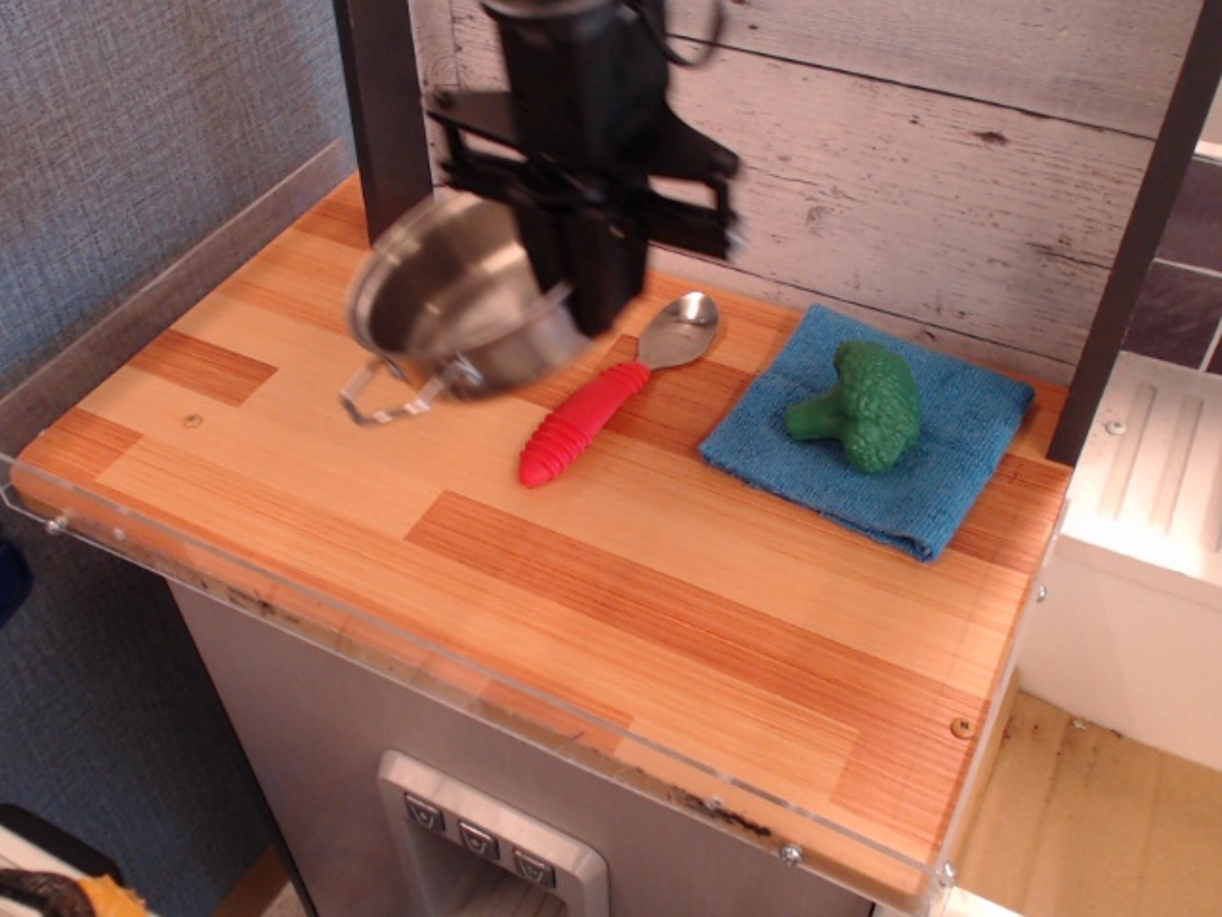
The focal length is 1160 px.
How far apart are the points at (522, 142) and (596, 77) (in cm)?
3.4
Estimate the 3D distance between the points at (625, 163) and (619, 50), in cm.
3.0
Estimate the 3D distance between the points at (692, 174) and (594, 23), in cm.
4.7
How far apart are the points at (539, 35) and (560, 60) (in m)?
0.008
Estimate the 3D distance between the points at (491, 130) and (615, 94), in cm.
4.1
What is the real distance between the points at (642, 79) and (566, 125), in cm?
3.0
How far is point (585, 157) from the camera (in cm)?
32.5
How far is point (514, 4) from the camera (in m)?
0.29
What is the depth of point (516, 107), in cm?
32.6
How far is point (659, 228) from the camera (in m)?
0.34
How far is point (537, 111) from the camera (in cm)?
32.3
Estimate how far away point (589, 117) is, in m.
0.32
